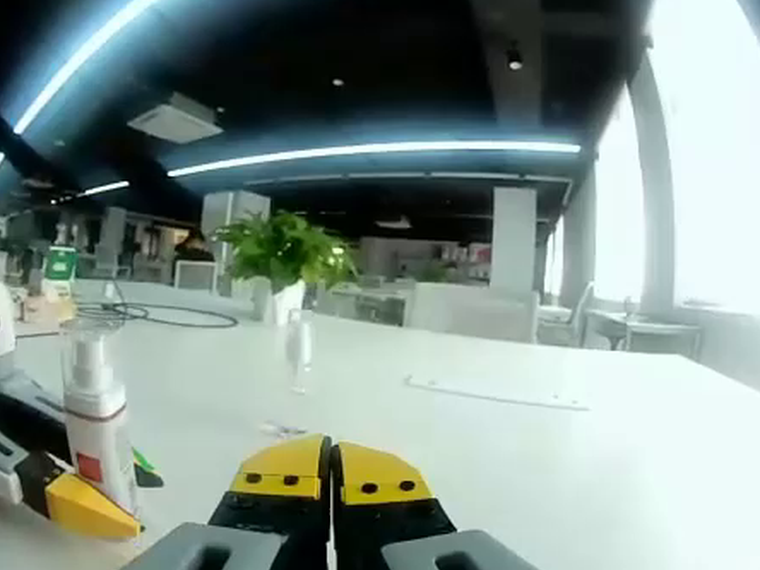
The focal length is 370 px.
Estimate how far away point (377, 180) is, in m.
4.97
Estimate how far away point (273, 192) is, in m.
5.35
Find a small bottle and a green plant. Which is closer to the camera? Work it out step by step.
Small bottle: at (95, 401), depth ≈ 12.6 cm
Green plant: at (281, 247), depth ≈ 91.6 cm
Comparison: 12.6 < 91.6
Closer: small bottle
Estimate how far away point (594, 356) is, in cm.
79.1
